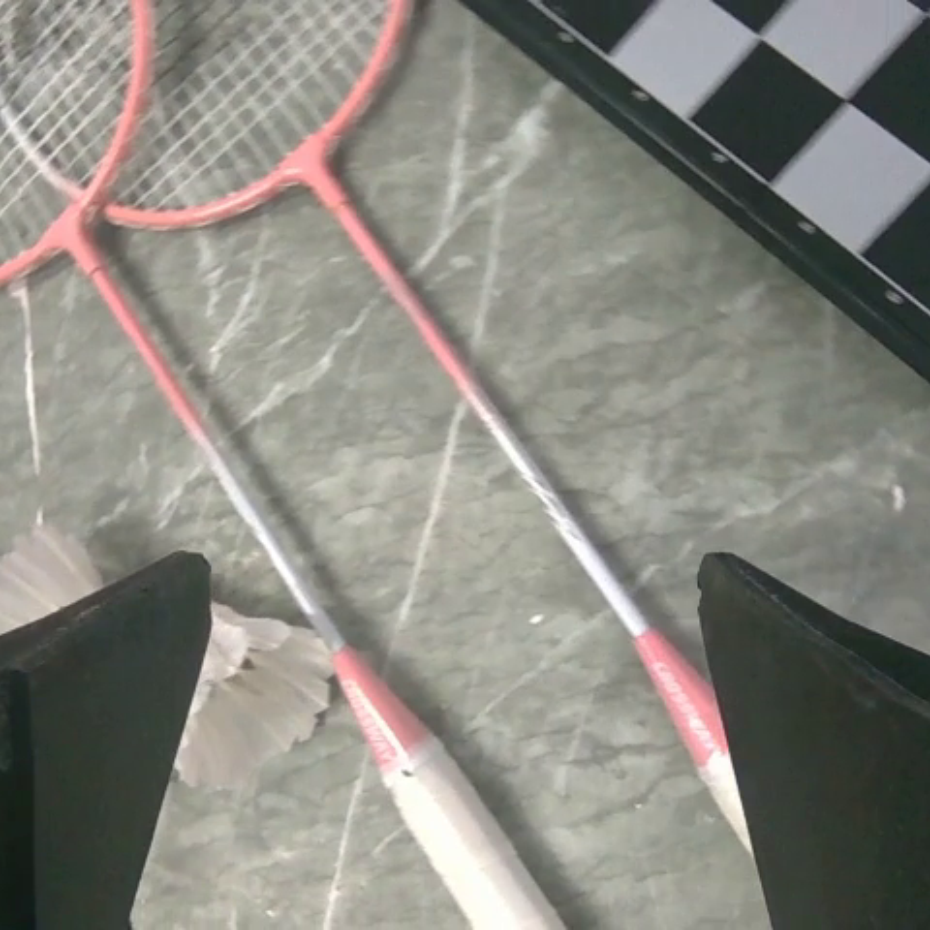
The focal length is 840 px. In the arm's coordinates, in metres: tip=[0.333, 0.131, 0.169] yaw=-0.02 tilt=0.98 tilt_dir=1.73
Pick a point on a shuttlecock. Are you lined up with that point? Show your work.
Shuttlecock: at (268, 667)
Where the gripper would land if lowered vertically: (579, 550)
Error right in the picture ≈ -0.115 m
Error up in the picture ≈ -0.043 m
Picture right, in the arm's axes = (cos(yaw), sin(yaw)) = (cos(-0.02), sin(-0.02)) = (1.000, -0.020)
Picture up, in the arm's axes = (-sin(yaw), cos(yaw)) = (0.020, 1.000)
Move = error right * picture right + error up * picture up = -0.115 * (1.000, -0.020) + (-0.043) * (0.020, 1.000) = (-0.116, -0.041) m
New position = tip + move = (0.333, 0.131) + (-0.116, -0.041) = (0.217, 0.090) m
Length of the move = sqrt((-0.116)^2 + (-0.041)^2) = 0.123 m
Lined up (within 0.02 m)? 0.123 >= 0.02, so no
